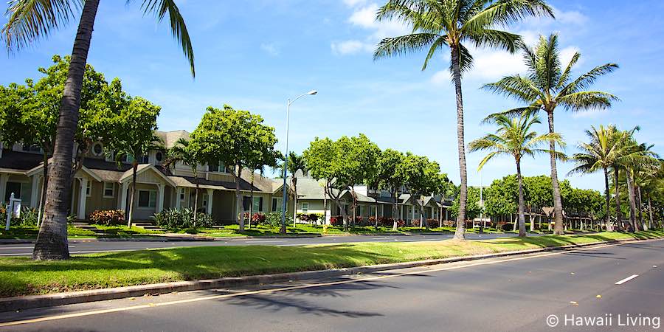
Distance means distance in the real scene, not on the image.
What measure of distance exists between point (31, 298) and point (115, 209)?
27892mm

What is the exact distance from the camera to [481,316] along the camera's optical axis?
8000 mm

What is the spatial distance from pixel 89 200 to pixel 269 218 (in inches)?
567

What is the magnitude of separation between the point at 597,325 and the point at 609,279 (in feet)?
22.0

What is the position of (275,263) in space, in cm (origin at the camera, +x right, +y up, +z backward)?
(-140, -240, -1213)

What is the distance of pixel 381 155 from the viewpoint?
48.6 m

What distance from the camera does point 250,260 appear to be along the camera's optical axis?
39.3 ft

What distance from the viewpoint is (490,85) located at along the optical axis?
3095 cm

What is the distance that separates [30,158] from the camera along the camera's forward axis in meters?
31.7

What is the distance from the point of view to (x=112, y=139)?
24.9m

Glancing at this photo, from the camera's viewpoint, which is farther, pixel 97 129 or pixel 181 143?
pixel 181 143

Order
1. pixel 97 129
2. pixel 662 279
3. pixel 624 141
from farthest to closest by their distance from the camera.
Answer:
1. pixel 624 141
2. pixel 97 129
3. pixel 662 279

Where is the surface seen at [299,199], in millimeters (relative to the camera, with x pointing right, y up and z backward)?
(-3647, -3815, -55781)

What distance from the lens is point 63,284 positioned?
314 inches

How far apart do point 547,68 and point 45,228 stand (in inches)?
1179

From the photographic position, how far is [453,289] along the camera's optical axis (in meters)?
10.8

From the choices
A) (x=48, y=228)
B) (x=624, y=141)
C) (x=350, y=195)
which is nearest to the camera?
(x=48, y=228)

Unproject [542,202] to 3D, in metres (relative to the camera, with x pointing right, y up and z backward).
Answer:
(32.19, -5.58, -75.00)

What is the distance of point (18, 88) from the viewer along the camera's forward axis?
2431cm

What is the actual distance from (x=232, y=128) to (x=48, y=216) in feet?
73.8

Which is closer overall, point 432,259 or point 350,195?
point 432,259

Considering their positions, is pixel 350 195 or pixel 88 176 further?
pixel 350 195

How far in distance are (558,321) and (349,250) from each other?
8.84 m
